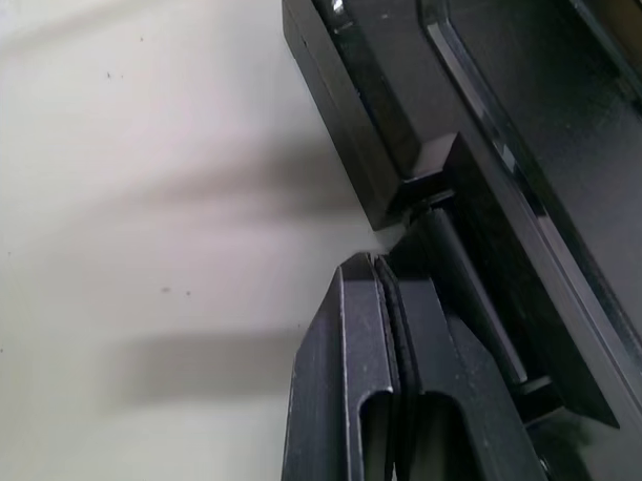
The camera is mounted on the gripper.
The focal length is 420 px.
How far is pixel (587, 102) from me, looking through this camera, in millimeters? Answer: approximately 77 mm
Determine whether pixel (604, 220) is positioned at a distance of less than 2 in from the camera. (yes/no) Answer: no
